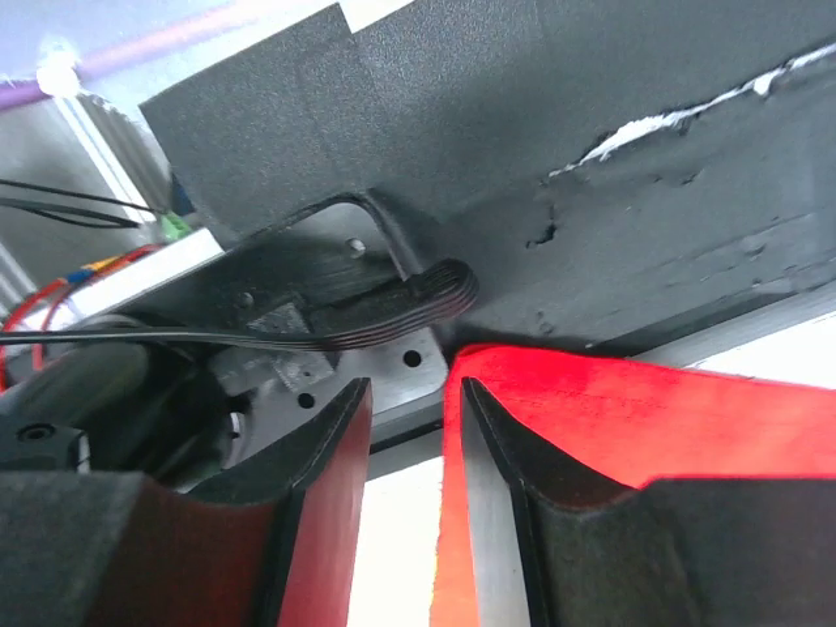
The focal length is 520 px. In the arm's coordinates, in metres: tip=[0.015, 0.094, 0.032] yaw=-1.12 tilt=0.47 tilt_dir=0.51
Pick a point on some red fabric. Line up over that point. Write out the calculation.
Red fabric: pixel (636, 421)
Where the gripper would land: (416, 348)
Offset right in the image: about 0.075 m
Offset up in the image: about -0.023 m
Image right, in the arm's axes = (cos(yaw), sin(yaw)) = (cos(-1.12), sin(-1.12)) = (0.436, -0.900)
Image up, in the arm's axes = (-sin(yaw), cos(yaw)) = (0.900, 0.436)
Move = offset right * image right + offset up * image up = 0.075 * (0.436, -0.900) + (-0.023) * (0.900, 0.436) = (0.012, -0.078) m
Goal = tip + move = (0.015, 0.094) + (0.012, -0.078) = (0.027, 0.016) m
Length of the move = sqrt(0.012^2 + (-0.078)^2) = 0.079 m
Lined up already (within 0.02 m)? 0.079 >= 0.02, so no
